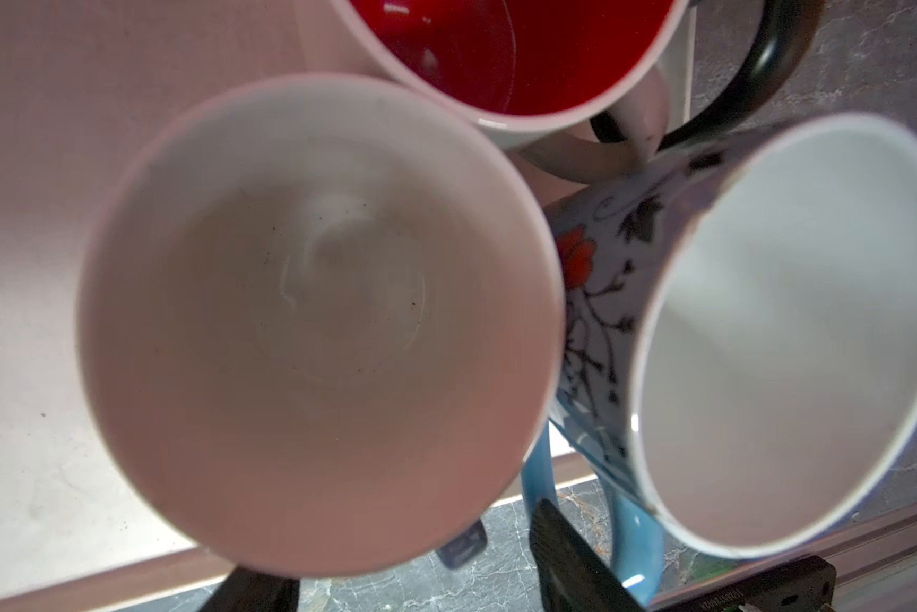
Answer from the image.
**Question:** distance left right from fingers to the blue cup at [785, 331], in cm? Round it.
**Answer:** 10 centimetres to the right

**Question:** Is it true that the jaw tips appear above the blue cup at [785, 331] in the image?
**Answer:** no

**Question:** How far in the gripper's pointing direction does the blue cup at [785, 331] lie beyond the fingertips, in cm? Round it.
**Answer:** 2 centimetres

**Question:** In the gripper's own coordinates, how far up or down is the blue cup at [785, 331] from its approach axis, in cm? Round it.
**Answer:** 4 centimetres up

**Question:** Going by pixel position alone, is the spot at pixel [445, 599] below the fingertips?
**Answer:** yes

